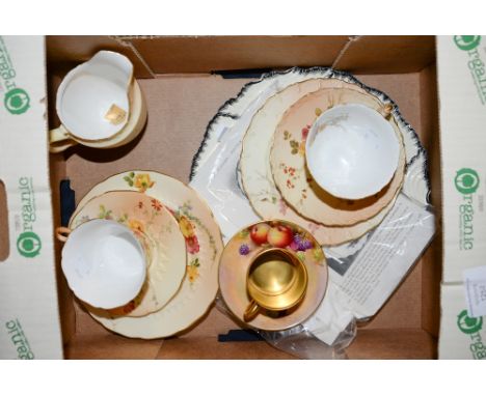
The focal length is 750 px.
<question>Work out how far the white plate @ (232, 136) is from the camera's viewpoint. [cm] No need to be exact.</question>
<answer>80cm</answer>
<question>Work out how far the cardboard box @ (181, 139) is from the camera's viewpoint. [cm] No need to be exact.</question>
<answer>82cm</answer>
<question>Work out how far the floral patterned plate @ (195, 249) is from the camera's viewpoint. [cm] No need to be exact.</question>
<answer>77cm</answer>
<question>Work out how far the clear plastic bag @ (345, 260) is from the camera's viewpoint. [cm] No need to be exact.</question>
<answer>79cm</answer>
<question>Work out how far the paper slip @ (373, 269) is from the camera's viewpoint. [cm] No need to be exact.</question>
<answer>79cm</answer>
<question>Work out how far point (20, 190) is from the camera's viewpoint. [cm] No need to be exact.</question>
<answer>67cm</answer>
